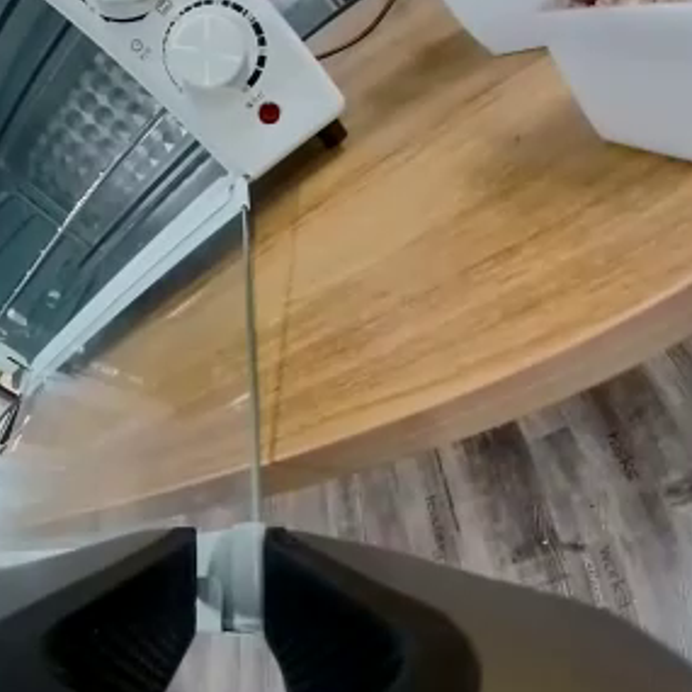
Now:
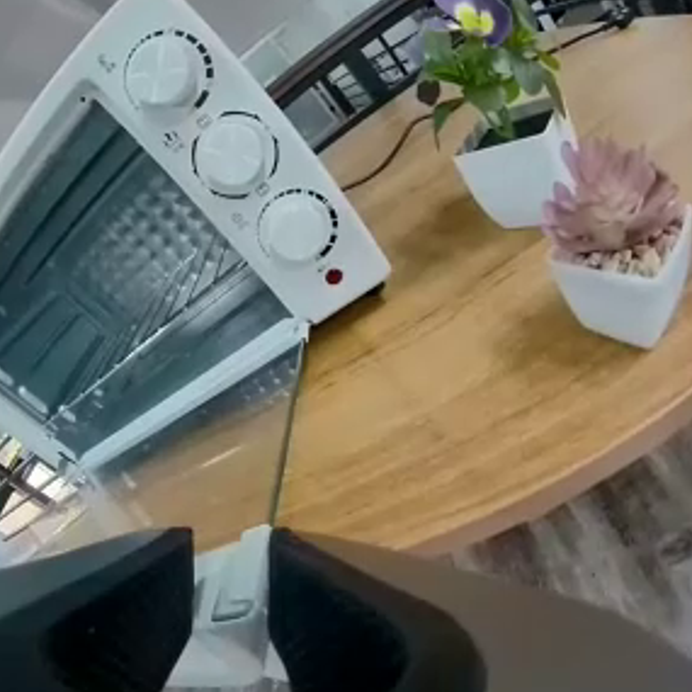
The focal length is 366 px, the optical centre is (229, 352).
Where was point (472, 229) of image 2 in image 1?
[457, 62]
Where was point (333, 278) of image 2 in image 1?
[269, 114]
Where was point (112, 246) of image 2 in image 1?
[62, 135]
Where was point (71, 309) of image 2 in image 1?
[25, 209]
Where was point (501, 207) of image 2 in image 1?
[487, 22]
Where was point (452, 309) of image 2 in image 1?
[422, 142]
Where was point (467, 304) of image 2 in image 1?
[441, 134]
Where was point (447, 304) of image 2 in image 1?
[416, 138]
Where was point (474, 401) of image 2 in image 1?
[439, 242]
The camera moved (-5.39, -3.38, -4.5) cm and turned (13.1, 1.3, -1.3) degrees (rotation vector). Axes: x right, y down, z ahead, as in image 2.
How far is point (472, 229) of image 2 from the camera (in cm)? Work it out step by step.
Match in image 1: (457, 62)
Lens distortion: too large to triangulate
Depth ≈ 25.1 cm
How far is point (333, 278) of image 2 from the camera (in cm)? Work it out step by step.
Match in image 1: (269, 114)
Lens distortion: too large to triangulate
Depth ≈ 25.2 cm
